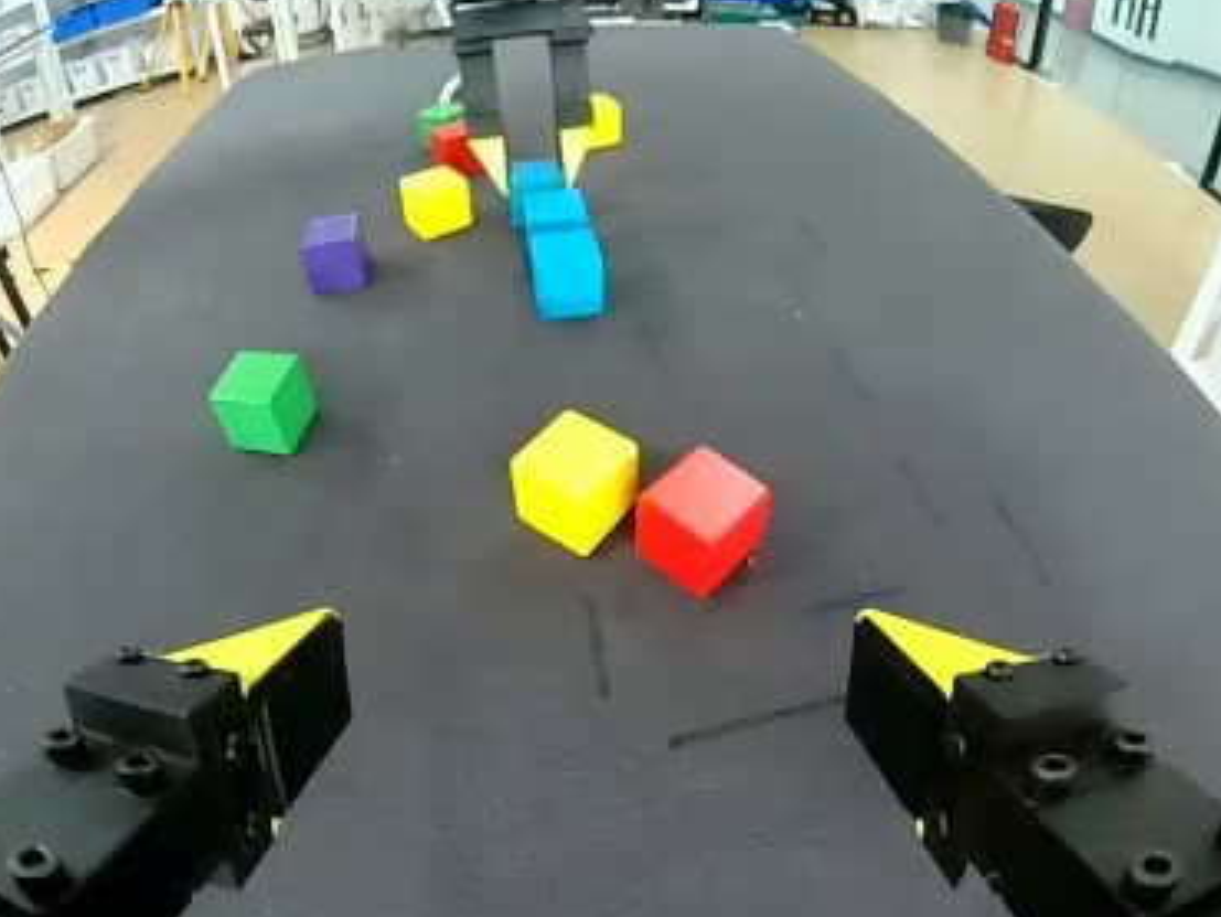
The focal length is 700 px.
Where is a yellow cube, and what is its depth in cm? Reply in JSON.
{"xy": [574, 478], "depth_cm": 21.5}
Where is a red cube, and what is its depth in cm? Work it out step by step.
Position in the image: (703, 518)
Edges: (662, 574), (737, 469)
Span in pixels = sqrt((737 - 662)^2 + (574 - 469)^2) = 129 px
Actual span ≈ 4.1 cm
Depth = focal length * actual span / span in pixels = 700 * 4.1 / 129 = 22.2 cm
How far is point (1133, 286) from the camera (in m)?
1.854
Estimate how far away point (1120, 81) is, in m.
3.157
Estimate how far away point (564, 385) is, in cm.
29.2
